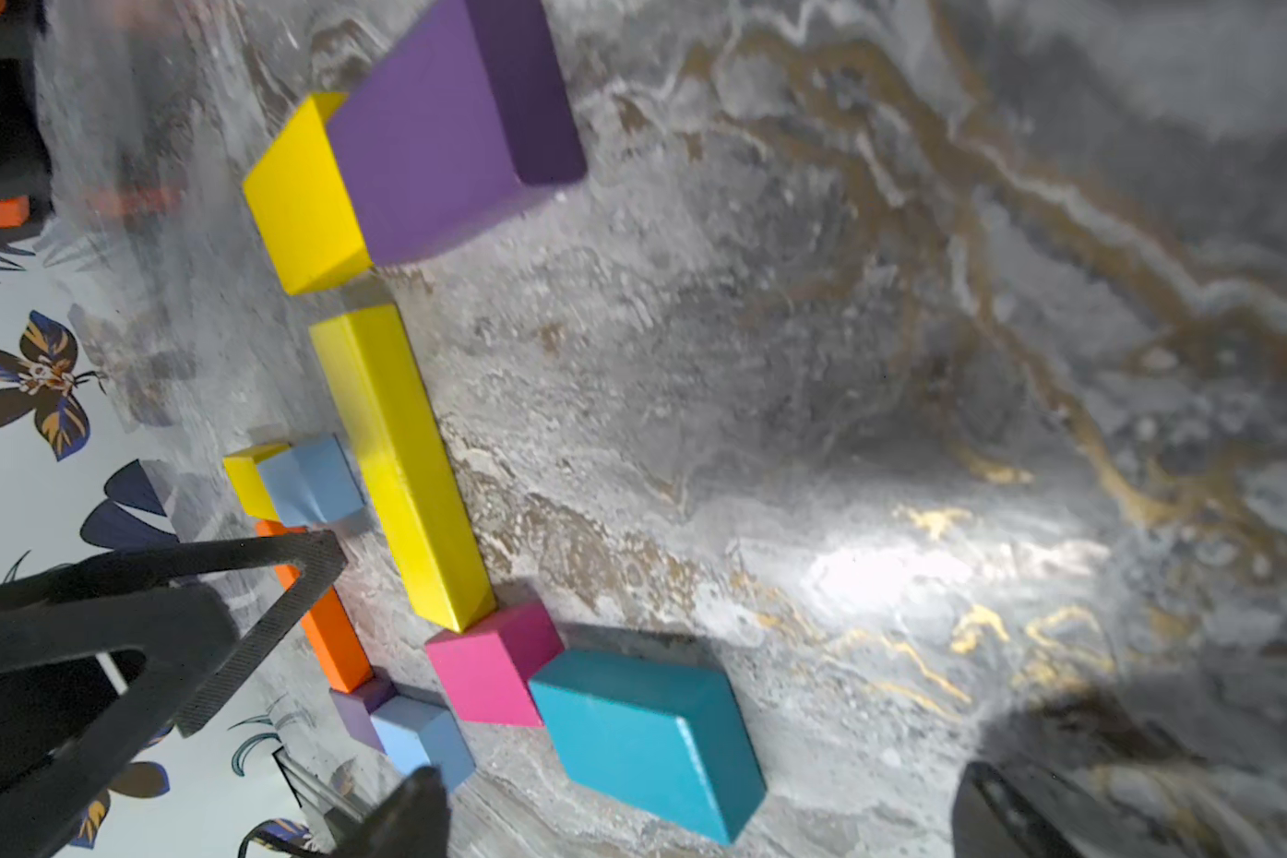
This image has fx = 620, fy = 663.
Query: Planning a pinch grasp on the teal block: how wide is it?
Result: My estimate is 1.5 inches.
